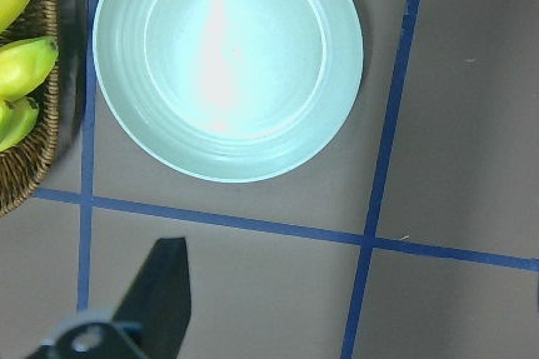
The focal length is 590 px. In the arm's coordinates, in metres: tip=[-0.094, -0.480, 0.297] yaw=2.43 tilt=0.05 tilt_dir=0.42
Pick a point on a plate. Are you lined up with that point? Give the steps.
Plate: at (226, 35)
Where the gripper would land: (354, 62)
Offset right in the picture ~ -0.096 m
Offset up in the picture ~ 0.019 m
Picture right, in the arm's axes = (cos(yaw), sin(yaw)) = (cos(2.43), sin(2.43)) = (-0.757, 0.653)
Picture up, in the arm's axes = (-sin(yaw), cos(yaw)) = (-0.653, -0.757)
Move = offset right * picture right + offset up * picture up = -0.096 * (-0.757, 0.653) + 0.019 * (-0.653, -0.757) = (0.060, -0.077) m
New position = tip + move = (-0.094, -0.480) + (0.060, -0.077) = (-0.034, -0.557) m
Distance to move = sqrt(0.060**2 + (-0.077)**2) = 0.098 m
Lined up (within 0.02 m)? 0.098 >= 0.02, so no
